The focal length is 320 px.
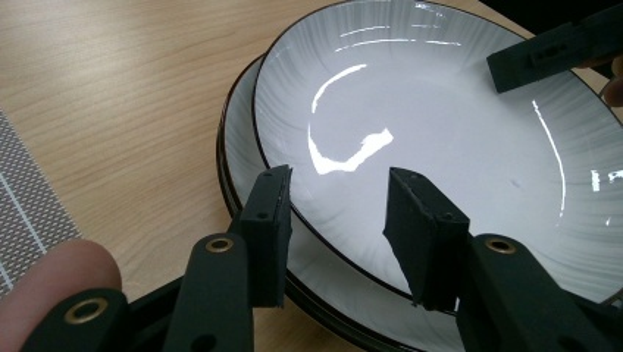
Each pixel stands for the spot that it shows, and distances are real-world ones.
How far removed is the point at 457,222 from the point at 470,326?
0.071 ft

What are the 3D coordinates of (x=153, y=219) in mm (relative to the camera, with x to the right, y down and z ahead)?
(-70, 19, 141)

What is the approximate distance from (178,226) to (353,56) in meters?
0.134

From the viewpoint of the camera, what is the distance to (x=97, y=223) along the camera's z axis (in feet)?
0.439

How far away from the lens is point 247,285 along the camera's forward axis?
5.8cm

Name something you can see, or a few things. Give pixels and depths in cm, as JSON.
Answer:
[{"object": "top plate", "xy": [454, 125], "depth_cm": 19.1}]

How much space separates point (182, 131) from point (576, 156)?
8.50 inches

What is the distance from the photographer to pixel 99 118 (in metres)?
0.165

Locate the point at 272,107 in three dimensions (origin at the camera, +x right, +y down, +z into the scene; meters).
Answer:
(-0.019, -0.033, 0.153)

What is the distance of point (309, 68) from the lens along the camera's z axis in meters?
0.174

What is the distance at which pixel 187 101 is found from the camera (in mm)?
186

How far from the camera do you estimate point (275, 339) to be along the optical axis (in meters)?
0.124

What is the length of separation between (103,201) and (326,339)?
0.113 meters

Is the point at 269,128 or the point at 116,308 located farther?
the point at 269,128

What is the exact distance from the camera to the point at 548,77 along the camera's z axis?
0.600 feet

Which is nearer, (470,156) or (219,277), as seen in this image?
(219,277)

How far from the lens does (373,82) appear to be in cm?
19.2

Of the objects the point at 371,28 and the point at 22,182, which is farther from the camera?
the point at 371,28
